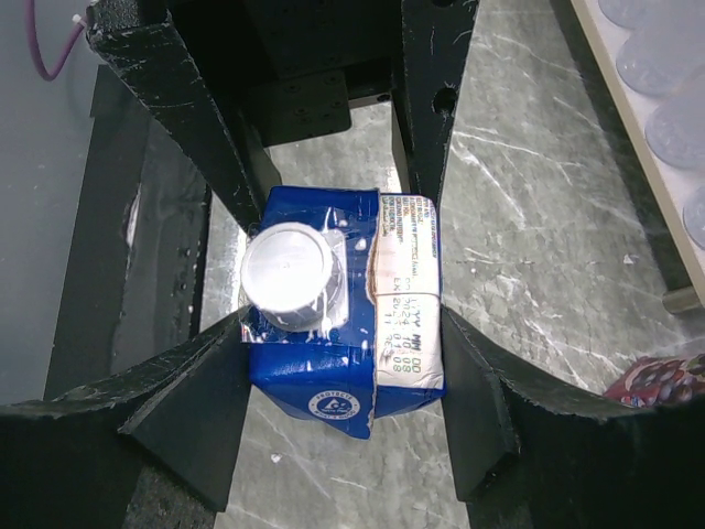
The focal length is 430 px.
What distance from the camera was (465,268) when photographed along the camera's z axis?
1.376 ft

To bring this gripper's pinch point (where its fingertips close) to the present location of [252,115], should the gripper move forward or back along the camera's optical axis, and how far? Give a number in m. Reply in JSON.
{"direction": "forward", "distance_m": 0.019}

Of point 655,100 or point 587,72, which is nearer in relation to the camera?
point 655,100

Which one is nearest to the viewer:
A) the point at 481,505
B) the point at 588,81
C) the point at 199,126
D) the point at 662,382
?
the point at 481,505

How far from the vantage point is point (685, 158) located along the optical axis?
38.5cm

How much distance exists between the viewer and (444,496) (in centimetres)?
36.0

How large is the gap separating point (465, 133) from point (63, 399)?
0.45 meters

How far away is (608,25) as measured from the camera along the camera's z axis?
435 millimetres

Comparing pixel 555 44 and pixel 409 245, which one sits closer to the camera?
pixel 409 245

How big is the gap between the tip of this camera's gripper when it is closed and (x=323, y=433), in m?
0.26

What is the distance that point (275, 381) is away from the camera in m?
0.13

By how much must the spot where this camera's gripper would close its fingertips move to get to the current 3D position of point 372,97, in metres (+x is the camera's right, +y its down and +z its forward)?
(0.010, -0.088, 0.033)

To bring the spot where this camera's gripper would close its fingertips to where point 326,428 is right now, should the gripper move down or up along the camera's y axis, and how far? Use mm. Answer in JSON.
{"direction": "down", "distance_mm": 124}

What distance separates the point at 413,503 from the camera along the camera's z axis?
0.36 metres

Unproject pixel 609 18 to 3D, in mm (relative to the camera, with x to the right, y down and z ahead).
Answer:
(254, -248, 437)

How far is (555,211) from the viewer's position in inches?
17.43

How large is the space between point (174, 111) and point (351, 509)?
1.119 ft

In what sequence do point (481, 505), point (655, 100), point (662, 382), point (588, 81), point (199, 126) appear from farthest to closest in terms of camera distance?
point (588, 81) → point (655, 100) → point (662, 382) → point (199, 126) → point (481, 505)

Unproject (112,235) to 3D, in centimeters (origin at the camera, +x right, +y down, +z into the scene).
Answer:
(-23.3, -2.5, 40.4)

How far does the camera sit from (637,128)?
404mm

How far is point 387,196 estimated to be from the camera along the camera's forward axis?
14.7cm

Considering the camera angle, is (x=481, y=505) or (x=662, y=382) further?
(x=662, y=382)

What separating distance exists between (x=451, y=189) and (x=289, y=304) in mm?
350

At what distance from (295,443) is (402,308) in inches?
11.03

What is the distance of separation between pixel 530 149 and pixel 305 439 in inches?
14.45

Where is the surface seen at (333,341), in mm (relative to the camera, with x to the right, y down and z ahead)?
(-8, 23, 129)

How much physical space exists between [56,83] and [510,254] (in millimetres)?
501
